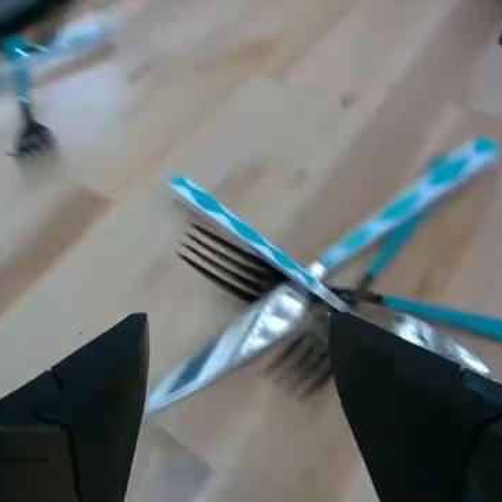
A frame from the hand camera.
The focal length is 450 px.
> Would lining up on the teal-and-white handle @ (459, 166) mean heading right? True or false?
True
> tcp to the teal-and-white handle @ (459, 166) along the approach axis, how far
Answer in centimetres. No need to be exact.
I'd say 14 centimetres.
